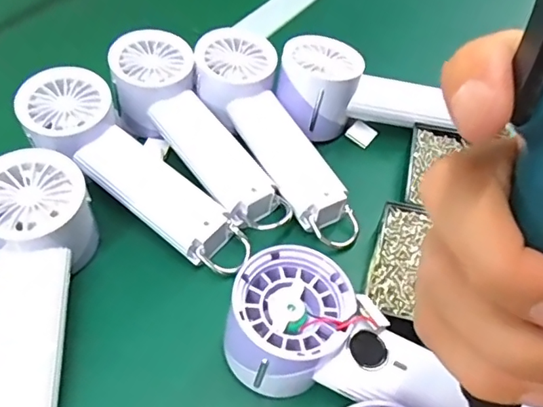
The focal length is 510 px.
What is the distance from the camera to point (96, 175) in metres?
0.357

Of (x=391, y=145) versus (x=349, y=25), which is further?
(x=349, y=25)

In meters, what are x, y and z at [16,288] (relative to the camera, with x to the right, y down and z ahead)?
(-0.146, 0.048, 0.294)

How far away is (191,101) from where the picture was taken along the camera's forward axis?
0.396m

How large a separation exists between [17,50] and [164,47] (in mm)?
402

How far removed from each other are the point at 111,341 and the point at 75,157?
130mm

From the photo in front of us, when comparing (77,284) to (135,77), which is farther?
(135,77)

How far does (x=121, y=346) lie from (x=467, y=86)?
0.853 ft

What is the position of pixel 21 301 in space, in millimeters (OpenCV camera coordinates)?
(-142, 56, 291)

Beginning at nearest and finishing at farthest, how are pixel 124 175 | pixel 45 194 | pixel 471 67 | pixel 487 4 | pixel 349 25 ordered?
1. pixel 471 67
2. pixel 45 194
3. pixel 124 175
4. pixel 487 4
5. pixel 349 25

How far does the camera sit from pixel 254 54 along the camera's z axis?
40.7 centimetres

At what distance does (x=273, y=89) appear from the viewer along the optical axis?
409 mm

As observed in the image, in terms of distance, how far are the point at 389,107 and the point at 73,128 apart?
0.236 meters

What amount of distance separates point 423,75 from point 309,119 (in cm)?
41.6

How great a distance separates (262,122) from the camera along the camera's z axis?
1.301 feet

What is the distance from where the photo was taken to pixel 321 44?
0.414 metres

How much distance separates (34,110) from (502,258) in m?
0.329

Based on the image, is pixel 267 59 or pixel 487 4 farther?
pixel 487 4

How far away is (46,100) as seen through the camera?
0.361 m

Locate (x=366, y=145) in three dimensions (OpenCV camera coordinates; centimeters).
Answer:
(7.8, -4.8, 42.5)

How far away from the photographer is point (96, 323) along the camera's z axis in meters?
0.315

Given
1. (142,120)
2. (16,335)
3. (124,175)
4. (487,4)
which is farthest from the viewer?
(487,4)

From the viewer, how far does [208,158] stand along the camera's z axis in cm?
37.6
